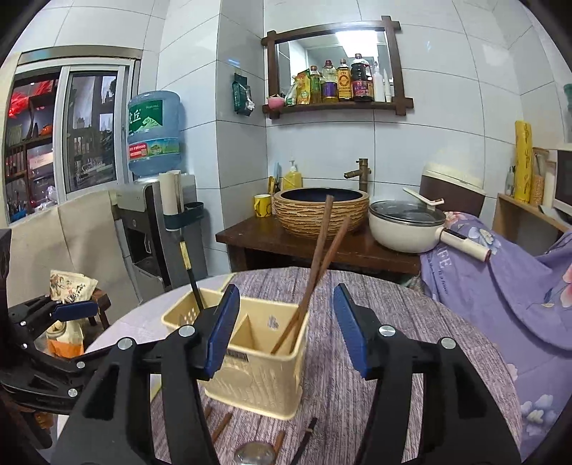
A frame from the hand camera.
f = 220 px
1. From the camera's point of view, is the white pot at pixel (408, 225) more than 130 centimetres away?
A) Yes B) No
B)
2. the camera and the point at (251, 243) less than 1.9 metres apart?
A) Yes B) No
A)
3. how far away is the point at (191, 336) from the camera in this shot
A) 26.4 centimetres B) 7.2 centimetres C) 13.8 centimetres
B)
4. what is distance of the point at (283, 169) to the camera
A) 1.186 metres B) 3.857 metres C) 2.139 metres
A)
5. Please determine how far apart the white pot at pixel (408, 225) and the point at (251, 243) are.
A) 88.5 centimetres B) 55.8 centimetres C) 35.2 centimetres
B)
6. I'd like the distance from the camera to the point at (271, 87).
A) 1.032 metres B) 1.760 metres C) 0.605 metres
A)
